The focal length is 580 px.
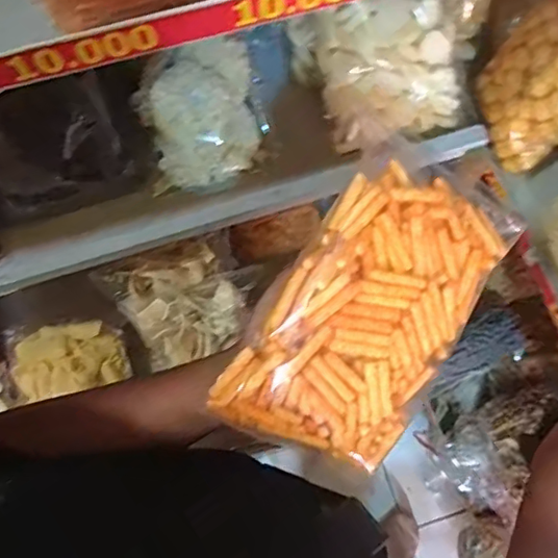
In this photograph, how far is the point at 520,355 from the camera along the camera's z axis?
953 mm

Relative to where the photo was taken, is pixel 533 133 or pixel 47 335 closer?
pixel 533 133

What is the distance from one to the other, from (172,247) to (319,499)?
0.38m

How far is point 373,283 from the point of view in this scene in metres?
0.41

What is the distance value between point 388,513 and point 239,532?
91.8 cm

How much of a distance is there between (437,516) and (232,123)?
1117 millimetres

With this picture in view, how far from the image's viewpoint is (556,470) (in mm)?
480

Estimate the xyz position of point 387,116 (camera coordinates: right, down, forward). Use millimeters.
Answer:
(123, -184, 657)

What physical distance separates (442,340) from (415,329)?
0.03m

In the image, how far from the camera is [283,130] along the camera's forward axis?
692mm

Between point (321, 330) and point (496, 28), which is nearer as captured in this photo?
point (321, 330)

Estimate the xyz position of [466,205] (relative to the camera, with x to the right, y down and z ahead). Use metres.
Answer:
(0.145, -0.056, 0.447)

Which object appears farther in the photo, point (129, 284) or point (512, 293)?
point (512, 293)

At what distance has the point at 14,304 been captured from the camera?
0.91 meters

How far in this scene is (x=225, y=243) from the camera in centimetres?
78.8

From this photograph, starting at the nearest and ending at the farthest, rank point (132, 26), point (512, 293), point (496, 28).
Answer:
point (132, 26), point (496, 28), point (512, 293)

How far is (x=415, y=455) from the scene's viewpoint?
1407 mm

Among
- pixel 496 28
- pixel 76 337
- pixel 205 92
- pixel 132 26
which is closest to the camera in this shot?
pixel 132 26

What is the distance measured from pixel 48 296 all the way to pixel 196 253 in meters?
0.30

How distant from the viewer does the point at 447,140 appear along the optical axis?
2.257 ft

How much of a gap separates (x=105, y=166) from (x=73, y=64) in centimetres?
27.1

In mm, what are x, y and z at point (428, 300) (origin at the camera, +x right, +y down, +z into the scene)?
(111, 16, 430)

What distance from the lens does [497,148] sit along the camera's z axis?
0.68 meters
